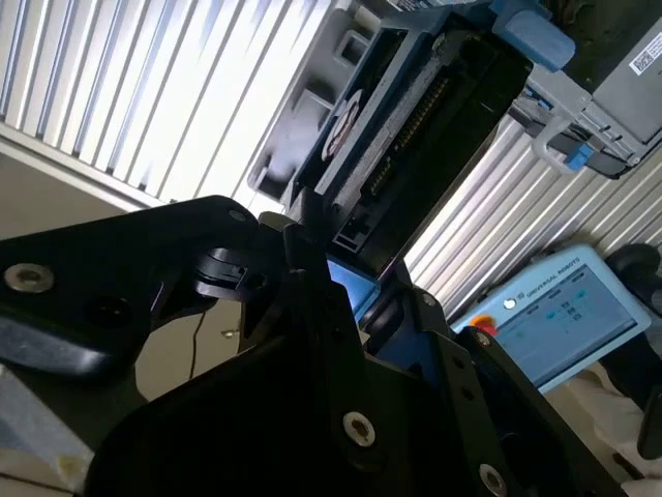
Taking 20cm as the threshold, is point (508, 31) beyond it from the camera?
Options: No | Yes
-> No
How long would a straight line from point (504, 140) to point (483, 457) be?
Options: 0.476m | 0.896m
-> 0.476m
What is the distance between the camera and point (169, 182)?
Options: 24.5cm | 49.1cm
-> 49.1cm
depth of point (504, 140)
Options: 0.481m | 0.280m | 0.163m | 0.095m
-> 0.481m
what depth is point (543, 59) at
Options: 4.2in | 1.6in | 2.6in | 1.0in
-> 4.2in
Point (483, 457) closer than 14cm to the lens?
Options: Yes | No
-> Yes
